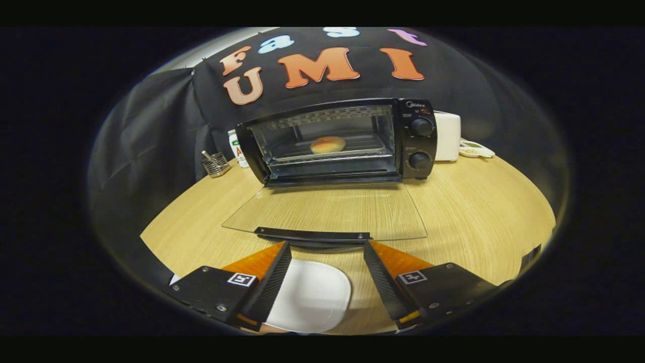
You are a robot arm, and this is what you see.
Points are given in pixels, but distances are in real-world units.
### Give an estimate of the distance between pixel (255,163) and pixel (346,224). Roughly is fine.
Looks like 0.23m.

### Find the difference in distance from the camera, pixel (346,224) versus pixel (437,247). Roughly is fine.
Something like 0.08m.

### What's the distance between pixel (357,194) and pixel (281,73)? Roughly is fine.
Close to 0.86m.

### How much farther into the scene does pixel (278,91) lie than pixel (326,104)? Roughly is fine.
0.51m.

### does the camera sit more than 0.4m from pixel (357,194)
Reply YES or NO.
NO

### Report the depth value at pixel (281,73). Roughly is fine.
The camera is 0.65m from pixel (281,73).

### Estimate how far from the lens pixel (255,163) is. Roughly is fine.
Approximately 0.32m.

